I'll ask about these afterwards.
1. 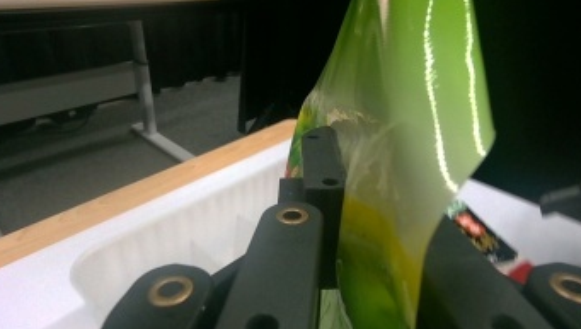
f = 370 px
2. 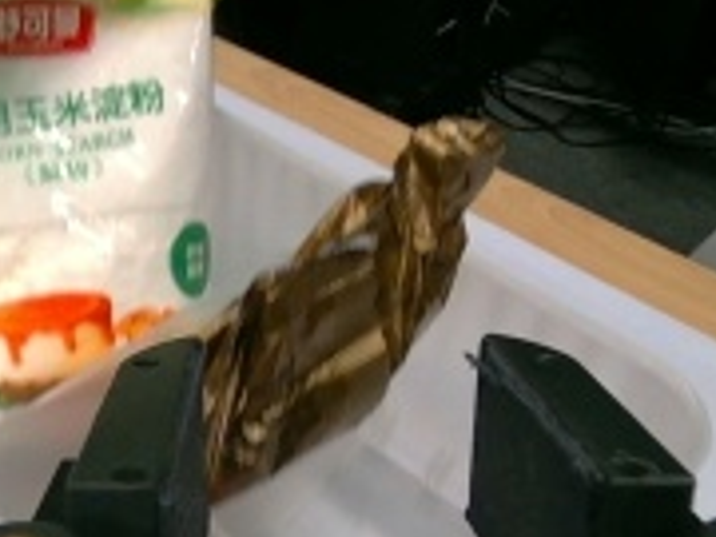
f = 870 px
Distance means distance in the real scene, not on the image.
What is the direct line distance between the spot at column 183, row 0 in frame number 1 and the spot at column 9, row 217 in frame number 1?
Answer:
3.3ft
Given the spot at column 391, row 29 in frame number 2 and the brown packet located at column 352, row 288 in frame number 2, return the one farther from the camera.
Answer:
The spot at column 391, row 29 in frame number 2
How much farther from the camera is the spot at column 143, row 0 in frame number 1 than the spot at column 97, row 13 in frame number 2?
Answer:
3.0ft
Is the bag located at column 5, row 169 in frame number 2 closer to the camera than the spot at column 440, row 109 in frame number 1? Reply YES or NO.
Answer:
NO
